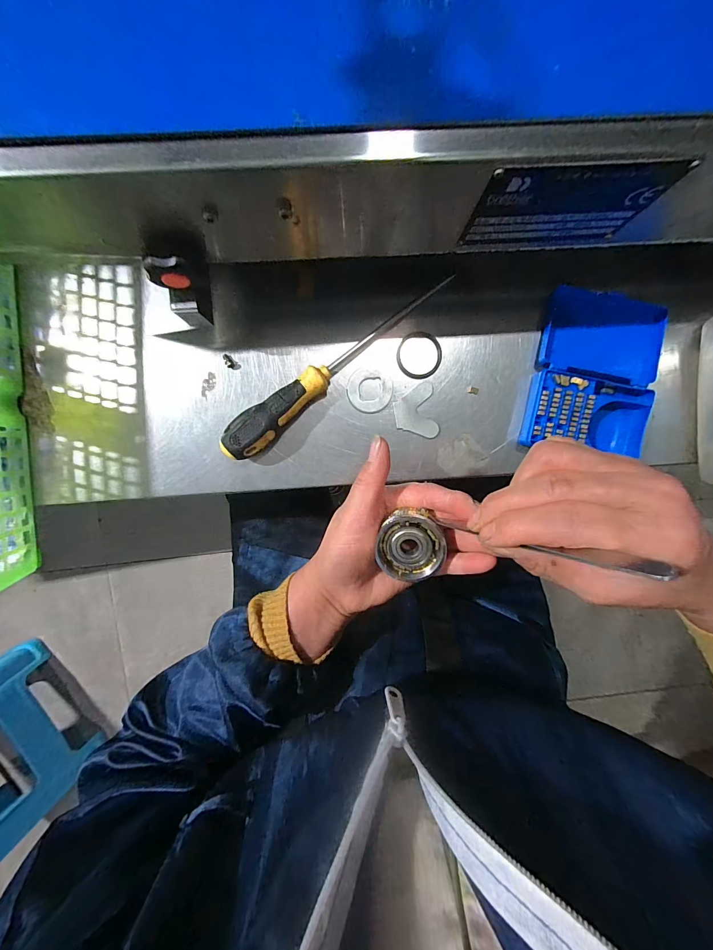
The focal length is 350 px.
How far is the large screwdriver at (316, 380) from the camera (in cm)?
30.5
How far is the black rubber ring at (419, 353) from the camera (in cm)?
31.8
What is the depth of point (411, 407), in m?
0.322
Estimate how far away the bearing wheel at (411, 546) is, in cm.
24.5
